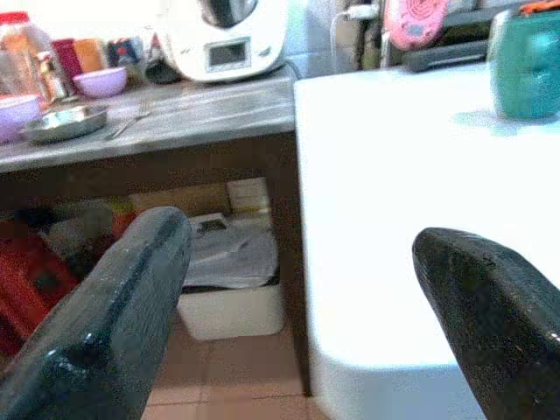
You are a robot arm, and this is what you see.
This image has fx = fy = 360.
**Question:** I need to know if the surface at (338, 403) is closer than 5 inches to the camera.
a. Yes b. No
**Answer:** b. No

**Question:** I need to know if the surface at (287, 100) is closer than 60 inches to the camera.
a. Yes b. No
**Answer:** a. Yes

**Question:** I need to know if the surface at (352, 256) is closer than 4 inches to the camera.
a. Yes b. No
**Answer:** b. No

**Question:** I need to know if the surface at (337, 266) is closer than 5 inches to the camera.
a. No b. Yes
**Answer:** a. No

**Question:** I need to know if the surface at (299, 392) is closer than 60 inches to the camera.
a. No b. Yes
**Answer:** b. Yes

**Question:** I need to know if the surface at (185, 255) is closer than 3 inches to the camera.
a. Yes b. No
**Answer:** b. No

